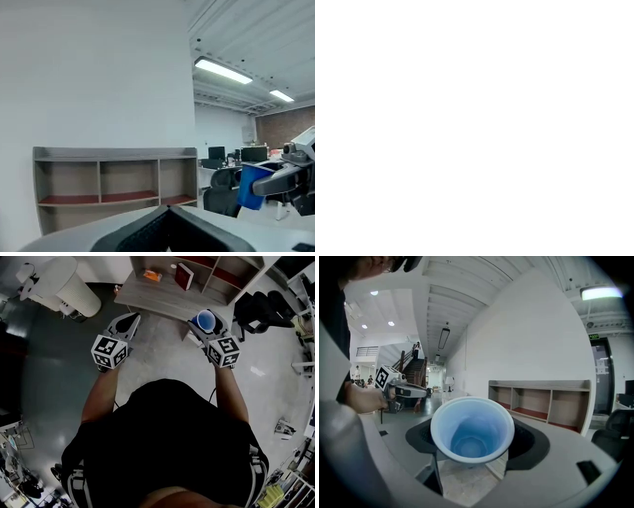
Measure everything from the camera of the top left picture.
From the lens, the spot at [136, 56] is about 0.958 m away.
The distance between the camera and the cup seen at [249, 186] comes out to 0.195 m.
From where the picture was taken, the spot at [267, 98] is about 4.021 m away.
The distance from the camera to the spot at [131, 109] is 0.881 m.
Relative to the camera, the spot at [252, 168] sits at a depth of 0.207 m.
Measured from the camera, the spot at [115, 155] is 0.784 m away.
The segment joining the cup seen at [249, 186] and the spot at [267, 98] has a length of 5.362 m.
As the crow flies, the spot at [136, 56] to the spot at [133, 136] is 0.571 m.
